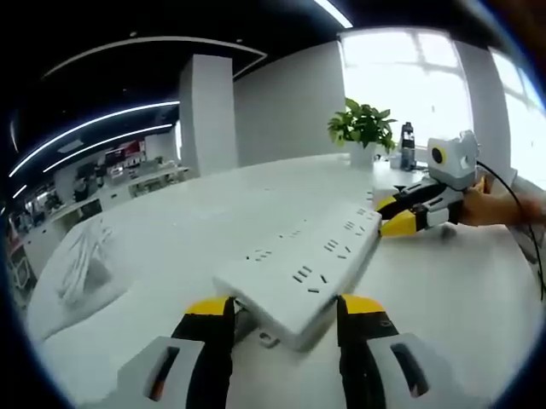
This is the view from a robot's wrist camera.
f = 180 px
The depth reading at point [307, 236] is 15.6 centimeters.
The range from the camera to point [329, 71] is 188.8 centimeters.
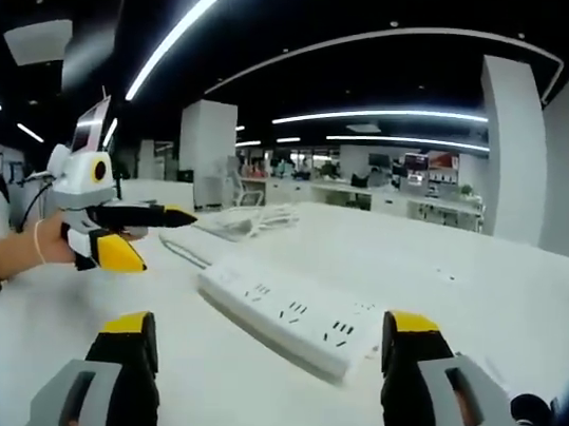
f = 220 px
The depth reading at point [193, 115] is 425.1 centimeters.
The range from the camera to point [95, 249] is 14.4 centimeters.
